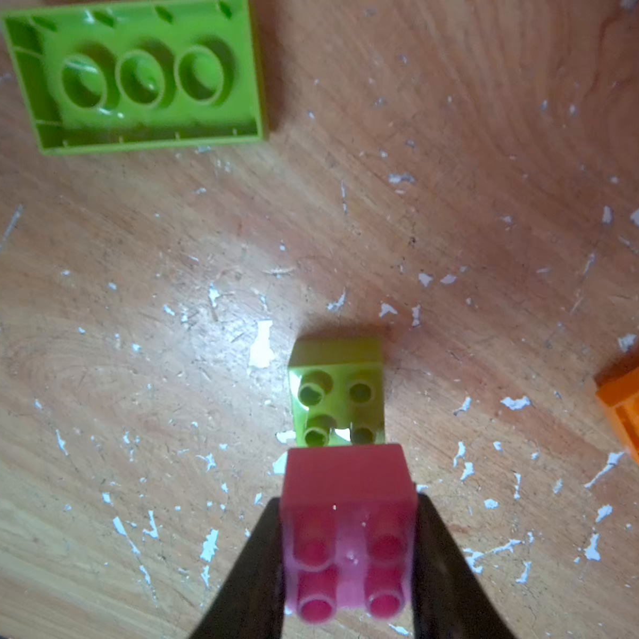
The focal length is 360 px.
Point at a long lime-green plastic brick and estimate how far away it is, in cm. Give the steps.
Pixel: (336, 387)
Edges: (292, 394), (383, 390)
Size in pixels = sqrt((383 - 292)^2 + (394 - 390)^2) = 91 px
Physical size ≈ 3.0 cm
Distance from the camera = focal length * physical size / size in pixels = 360 * 3.0 / 91 = 11.9 cm
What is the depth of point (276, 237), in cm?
12.4
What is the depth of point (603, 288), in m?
0.13
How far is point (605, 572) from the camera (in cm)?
17.6
